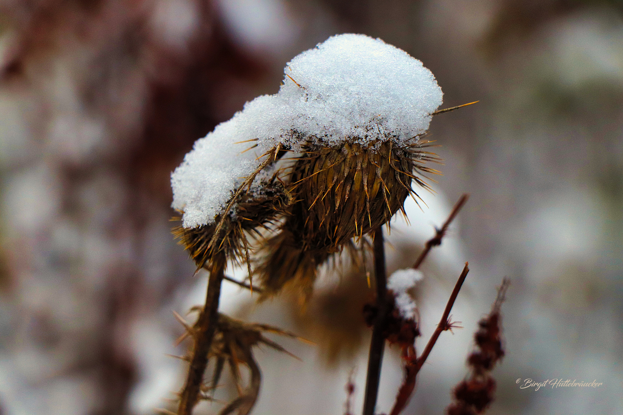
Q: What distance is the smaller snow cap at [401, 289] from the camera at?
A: 9.8cm.
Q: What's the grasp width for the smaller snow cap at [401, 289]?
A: 0.8cm.
